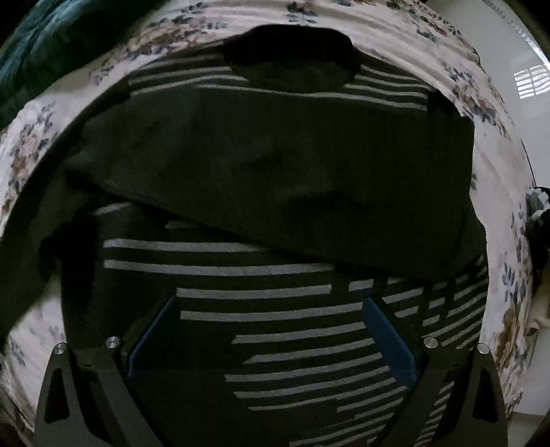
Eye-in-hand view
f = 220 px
Tell me how far into the scene the spot at column 128, row 304 sits, measured from the camera. A rough figure will do.
=> 14 cm
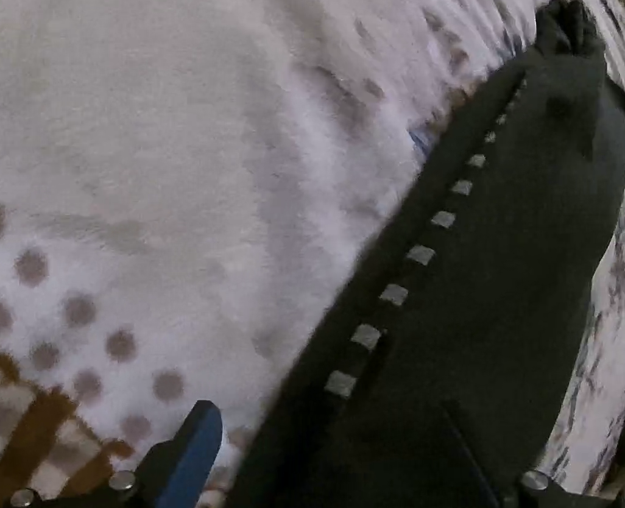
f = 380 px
Tell me how far into the scene the spot at column 272, row 216 sits, measured from the camera. A rough figure will do.
=> 14 cm
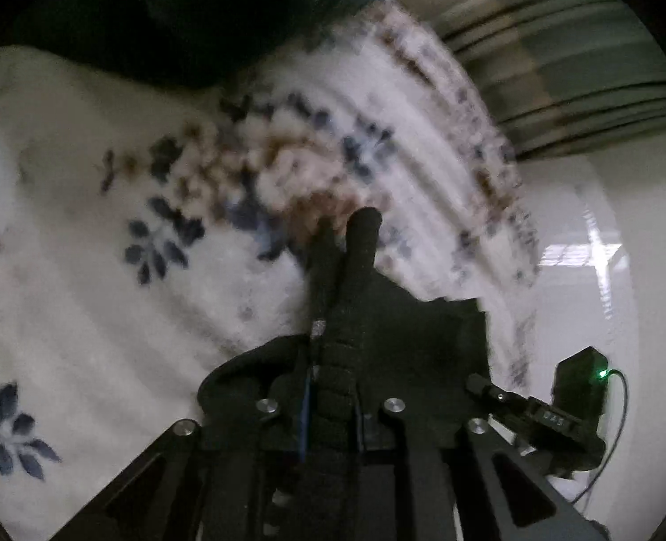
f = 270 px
Tell me how far into the scene the spot at column 276, row 210 sits, measured from the camera. A rough figure will do.
=> 16 cm
